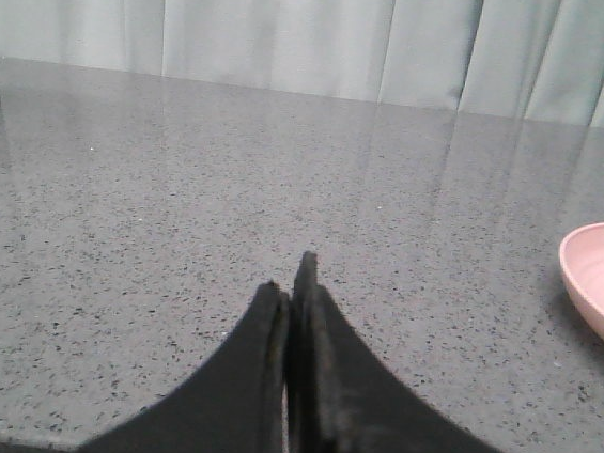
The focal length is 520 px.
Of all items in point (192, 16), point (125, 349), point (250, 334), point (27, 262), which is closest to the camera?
point (250, 334)

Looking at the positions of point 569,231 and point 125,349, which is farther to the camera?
point 569,231

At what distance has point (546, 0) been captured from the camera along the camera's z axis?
69.2cm

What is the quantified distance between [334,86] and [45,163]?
0.452m

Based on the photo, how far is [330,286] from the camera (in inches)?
11.65

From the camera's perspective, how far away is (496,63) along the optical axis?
72.3 centimetres

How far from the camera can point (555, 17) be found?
0.703 meters

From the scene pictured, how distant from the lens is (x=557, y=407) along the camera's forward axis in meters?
0.229

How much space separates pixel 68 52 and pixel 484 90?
605 millimetres

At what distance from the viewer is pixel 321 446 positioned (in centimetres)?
7.1

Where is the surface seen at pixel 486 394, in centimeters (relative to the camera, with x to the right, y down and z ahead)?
(7.9, 7.2, 23.1)

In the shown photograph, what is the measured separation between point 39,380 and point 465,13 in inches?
26.85

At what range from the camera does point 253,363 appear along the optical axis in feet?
0.273

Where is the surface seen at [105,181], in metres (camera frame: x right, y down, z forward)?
(-0.149, -0.034, 0.396)

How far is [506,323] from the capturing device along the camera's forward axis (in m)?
0.281

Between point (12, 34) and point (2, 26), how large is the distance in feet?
0.055

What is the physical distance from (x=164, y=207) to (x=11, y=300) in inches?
5.03

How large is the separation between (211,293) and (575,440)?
17.6cm

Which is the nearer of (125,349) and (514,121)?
(125,349)

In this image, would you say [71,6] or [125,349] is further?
[71,6]

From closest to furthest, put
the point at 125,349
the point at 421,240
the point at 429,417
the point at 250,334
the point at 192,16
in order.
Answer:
1. the point at 429,417
2. the point at 250,334
3. the point at 125,349
4. the point at 421,240
5. the point at 192,16

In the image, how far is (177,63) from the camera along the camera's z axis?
0.754 meters

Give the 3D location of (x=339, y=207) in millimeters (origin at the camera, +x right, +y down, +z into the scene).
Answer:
(28, -14, 397)
